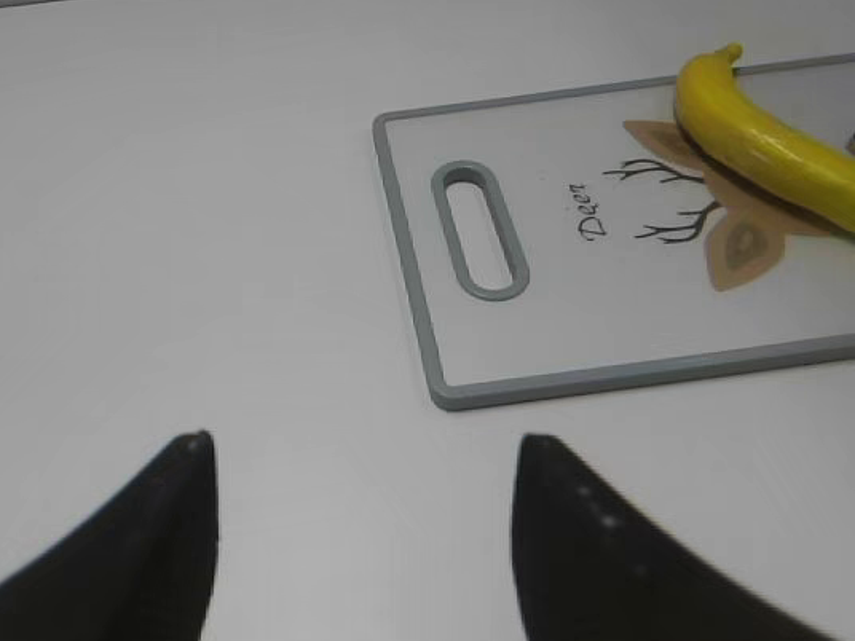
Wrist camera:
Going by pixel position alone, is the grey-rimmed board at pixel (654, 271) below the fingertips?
no

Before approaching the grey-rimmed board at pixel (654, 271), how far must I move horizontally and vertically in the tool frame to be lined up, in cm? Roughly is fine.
right by 16 cm, down by 7 cm

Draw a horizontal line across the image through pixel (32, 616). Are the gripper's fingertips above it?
yes

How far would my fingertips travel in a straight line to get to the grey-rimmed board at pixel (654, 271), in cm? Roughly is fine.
35 cm

